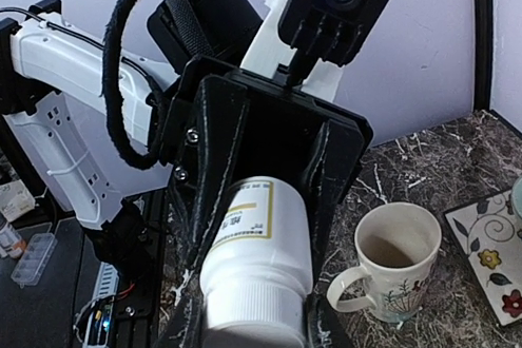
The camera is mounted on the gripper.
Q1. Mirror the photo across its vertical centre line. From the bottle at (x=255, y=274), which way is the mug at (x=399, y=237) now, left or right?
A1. left

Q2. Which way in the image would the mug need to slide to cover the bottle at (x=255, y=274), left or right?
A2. left

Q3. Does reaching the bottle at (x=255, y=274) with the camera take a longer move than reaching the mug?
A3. no

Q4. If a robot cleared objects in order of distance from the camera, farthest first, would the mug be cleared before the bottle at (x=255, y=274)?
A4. yes

